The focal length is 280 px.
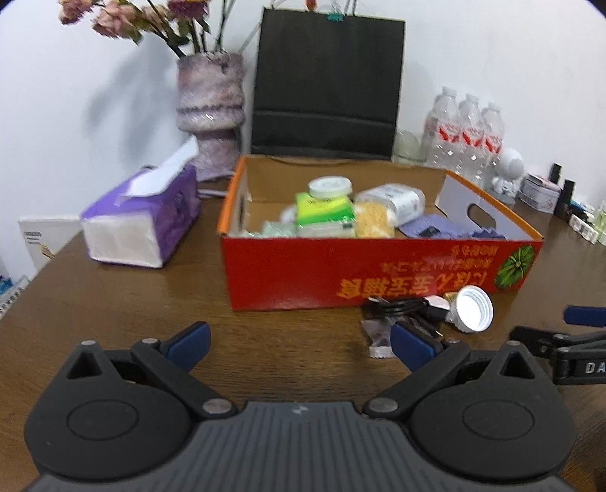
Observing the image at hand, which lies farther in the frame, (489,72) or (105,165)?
(105,165)

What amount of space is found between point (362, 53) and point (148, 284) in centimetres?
46.5

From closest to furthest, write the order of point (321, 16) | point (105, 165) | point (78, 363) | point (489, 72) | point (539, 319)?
point (78, 363) → point (539, 319) → point (321, 16) → point (489, 72) → point (105, 165)

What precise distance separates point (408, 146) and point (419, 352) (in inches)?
21.41

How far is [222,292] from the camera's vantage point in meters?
0.244

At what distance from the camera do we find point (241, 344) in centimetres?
19.8

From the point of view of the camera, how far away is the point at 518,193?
60.4 cm

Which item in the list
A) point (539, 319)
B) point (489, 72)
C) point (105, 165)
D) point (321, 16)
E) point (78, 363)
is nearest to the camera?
point (78, 363)

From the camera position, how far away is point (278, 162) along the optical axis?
1.239 ft

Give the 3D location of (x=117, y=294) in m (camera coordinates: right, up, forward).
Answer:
(-0.176, -0.038, 0.229)

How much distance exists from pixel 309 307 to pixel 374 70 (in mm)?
406

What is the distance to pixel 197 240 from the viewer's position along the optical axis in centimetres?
31.6

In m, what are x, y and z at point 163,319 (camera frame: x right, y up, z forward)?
(-0.113, -0.054, 0.210)

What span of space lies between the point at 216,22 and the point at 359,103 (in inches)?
14.07

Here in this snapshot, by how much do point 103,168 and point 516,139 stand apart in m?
1.083

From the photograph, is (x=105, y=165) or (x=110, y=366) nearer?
(x=110, y=366)

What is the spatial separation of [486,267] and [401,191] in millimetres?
163

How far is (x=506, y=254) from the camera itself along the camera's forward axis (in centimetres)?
22.4

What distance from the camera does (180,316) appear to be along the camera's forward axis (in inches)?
8.45

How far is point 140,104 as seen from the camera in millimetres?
516

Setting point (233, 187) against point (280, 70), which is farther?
point (280, 70)

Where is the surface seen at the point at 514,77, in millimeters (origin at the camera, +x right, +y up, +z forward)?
(520, 435, 441)

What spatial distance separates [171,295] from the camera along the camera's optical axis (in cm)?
23.6
